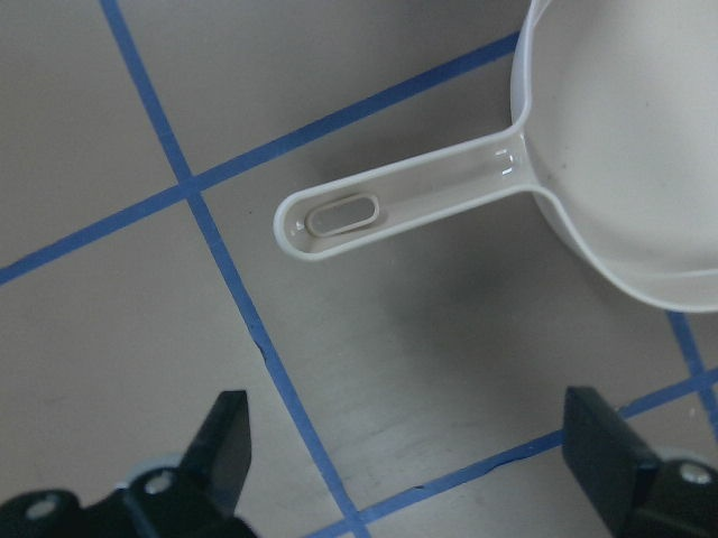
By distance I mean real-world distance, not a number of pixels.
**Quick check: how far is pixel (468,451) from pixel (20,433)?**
0.291 m.

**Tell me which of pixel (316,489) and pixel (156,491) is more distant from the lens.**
Pixel (316,489).

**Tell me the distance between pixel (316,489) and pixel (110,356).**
0.157 m.

